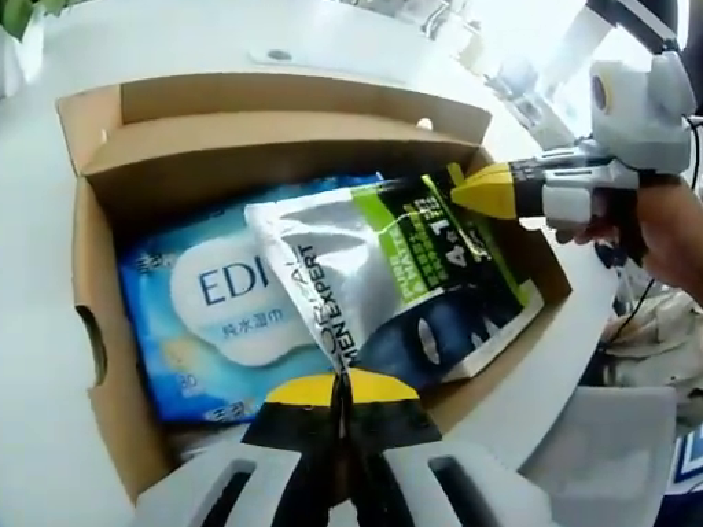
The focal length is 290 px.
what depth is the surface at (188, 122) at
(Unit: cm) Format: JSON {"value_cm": 17.5}
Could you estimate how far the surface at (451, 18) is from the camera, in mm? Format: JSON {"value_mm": 2467}
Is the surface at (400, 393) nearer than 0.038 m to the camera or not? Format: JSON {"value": false}
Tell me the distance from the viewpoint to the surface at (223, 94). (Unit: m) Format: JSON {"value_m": 0.218}
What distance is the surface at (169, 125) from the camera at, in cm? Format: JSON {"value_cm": 16.4}
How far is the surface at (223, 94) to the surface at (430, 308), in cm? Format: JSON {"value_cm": 25.2}
